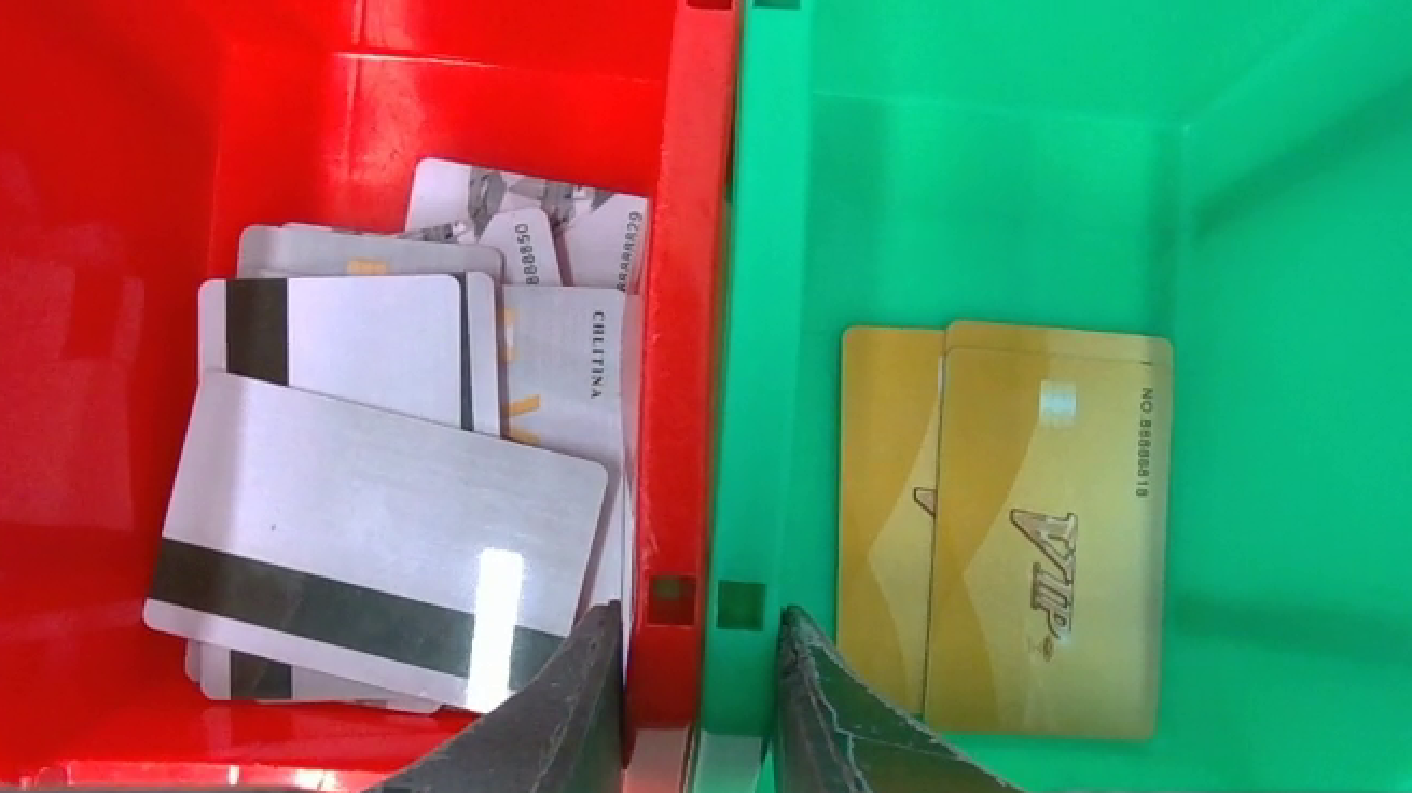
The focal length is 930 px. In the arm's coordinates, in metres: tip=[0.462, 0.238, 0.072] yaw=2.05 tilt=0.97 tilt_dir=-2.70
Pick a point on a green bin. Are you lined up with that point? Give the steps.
Green bin: at (1212, 171)
Where the gripper would land if it went straight down: (699, 623)
Offset right in the picture: about 0.114 m
Offset up in the picture: about 0.096 m
Picture right, in the arm's axes = (cos(yaw), sin(yaw)) = (cos(2.05), sin(2.05)) = (-0.461, 0.887)
Picture up, in the arm's axes = (-sin(yaw), cos(yaw)) = (-0.887, -0.461)
Move = offset right * picture right + offset up * picture up = 0.114 * (-0.461, 0.887) + 0.096 * (-0.887, -0.461) = (-0.138, 0.057) m
Goal = tip + move = (0.462, 0.238) + (-0.138, 0.057) = (0.324, 0.295) m
Length of the move = sqrt((-0.138)^2 + 0.057^2) = 0.149 m
Lined up (within 0.02 m)? 0.149 >= 0.02, so no
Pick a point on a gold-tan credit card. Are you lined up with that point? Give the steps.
Gold-tan credit card: at (887, 354)
Where the gripper would land if it went straight down: (699, 623)
Offset right in the picture: about 0.044 m
Offset up in the picture: about 0.057 m
Picture right, in the arm's axes = (cos(yaw), sin(yaw)) = (cos(2.05), sin(2.05)) = (-0.461, 0.887)
Picture up, in the arm's axes = (-sin(yaw), cos(yaw)) = (-0.887, -0.461)
Move = offset right * picture right + offset up * picture up = 0.044 * (-0.461, 0.887) + 0.057 * (-0.887, -0.461) = (-0.071, 0.013) m
Goal = tip + move = (0.462, 0.238) + (-0.071, 0.013) = (0.391, 0.251) m
Length of the move = sqrt((-0.071)^2 + 0.013^2) = 0.072 m
Lined up (within 0.02 m)? 0.072 >= 0.02, so no
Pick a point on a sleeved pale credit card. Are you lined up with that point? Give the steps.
Sleeved pale credit card: at (1053, 455)
Where the gripper would land if it went straight down: (699, 623)
Offset right in the picture: about 0.080 m
Offset up in the picture: about 0.035 m
Picture right, in the arm's axes = (cos(yaw), sin(yaw)) = (cos(2.05), sin(2.05)) = (-0.461, 0.887)
Picture up, in the arm's axes = (-sin(yaw), cos(yaw)) = (-0.887, -0.461)
Move = offset right * picture right + offset up * picture up = 0.080 * (-0.461, 0.887) + 0.035 * (-0.887, -0.461) = (-0.068, 0.055) m
Goal = tip + move = (0.462, 0.238) + (-0.068, 0.055) = (0.394, 0.293) m
Length of the move = sqrt((-0.068)^2 + 0.055^2) = 0.087 m
Lined up (within 0.02 m)? 0.087 >= 0.02, so no
